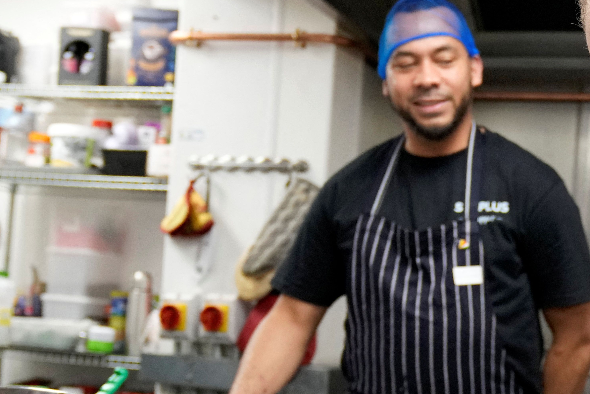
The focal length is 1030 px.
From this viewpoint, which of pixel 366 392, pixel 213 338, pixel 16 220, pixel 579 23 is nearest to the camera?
pixel 579 23

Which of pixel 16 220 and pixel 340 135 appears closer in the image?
pixel 340 135

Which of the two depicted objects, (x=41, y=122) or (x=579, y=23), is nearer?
(x=579, y=23)

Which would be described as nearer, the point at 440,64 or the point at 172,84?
the point at 440,64

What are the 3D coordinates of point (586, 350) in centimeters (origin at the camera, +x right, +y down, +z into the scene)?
(63, 33, 216)

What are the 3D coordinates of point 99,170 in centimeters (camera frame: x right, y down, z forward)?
(-65, -8, 356)

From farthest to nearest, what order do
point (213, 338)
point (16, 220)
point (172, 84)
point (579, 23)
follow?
point (16, 220) → point (172, 84) → point (213, 338) → point (579, 23)

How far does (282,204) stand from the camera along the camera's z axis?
2.89 m

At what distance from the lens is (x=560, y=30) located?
2.87 meters

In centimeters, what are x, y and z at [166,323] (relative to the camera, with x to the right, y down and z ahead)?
(-36, 36, 292)

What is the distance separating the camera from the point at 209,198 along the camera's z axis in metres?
3.12

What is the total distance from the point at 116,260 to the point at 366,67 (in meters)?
1.26

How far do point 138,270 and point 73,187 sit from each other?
1.41ft

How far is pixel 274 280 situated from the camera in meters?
2.34

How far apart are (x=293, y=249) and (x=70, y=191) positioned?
1.89 metres

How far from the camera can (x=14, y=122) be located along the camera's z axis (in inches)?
149

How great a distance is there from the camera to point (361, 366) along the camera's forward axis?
2172 millimetres

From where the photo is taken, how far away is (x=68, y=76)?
3.65 m

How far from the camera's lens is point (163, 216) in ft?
12.6

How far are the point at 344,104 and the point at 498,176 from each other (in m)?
0.97

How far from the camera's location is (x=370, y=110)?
3270 mm

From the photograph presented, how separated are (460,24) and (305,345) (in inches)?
31.3

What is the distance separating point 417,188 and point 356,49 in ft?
3.10
